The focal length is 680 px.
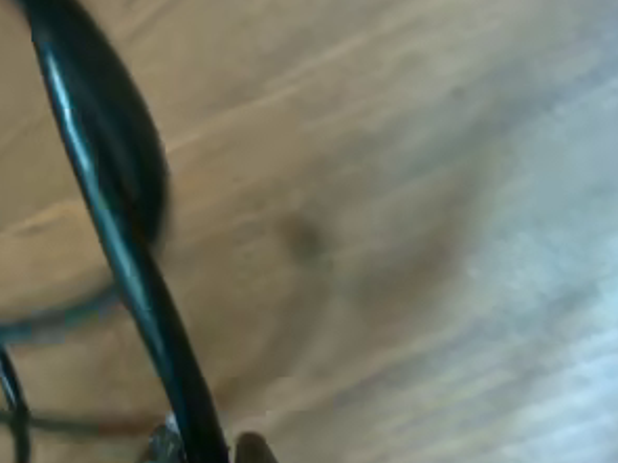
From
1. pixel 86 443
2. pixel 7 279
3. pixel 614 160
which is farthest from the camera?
pixel 7 279

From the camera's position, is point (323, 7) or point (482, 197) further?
point (323, 7)

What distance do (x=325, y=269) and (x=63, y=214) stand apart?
20.9cm

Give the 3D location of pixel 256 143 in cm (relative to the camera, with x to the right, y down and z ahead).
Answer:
(-3.1, -5.1, 39.2)

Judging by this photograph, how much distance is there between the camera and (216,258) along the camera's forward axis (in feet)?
1.28

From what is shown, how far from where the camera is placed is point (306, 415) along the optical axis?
1.148ft

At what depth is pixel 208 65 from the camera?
419 mm

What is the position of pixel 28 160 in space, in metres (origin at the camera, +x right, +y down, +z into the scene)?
(-0.212, -0.054, 0.489)

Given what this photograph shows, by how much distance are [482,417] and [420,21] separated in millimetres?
196

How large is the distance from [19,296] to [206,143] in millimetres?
187

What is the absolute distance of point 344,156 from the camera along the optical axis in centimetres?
36.4

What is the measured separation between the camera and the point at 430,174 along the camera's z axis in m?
0.34

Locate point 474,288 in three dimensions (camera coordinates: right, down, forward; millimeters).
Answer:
(74, 26, 321)

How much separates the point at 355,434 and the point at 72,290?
0.22m

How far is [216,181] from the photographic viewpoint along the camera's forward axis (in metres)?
0.40

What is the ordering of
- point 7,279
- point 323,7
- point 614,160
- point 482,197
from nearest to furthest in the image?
point 614,160 → point 482,197 → point 323,7 → point 7,279

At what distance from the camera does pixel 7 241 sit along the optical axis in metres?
0.49

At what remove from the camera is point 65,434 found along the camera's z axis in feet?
1.40

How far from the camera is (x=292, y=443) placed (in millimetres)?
351

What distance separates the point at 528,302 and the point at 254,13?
0.753 ft

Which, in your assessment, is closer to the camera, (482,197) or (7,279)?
(482,197)

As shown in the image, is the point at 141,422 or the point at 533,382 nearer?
the point at 533,382

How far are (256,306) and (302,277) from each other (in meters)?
0.03
